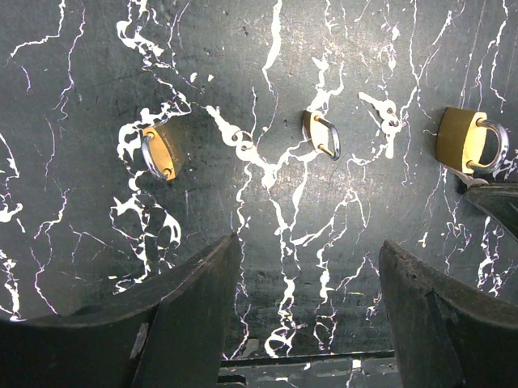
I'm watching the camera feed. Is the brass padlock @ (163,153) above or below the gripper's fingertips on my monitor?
Above
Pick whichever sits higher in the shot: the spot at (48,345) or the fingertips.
The fingertips
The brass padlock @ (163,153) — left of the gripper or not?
Yes
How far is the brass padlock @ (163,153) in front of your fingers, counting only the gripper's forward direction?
8.7 centimetres
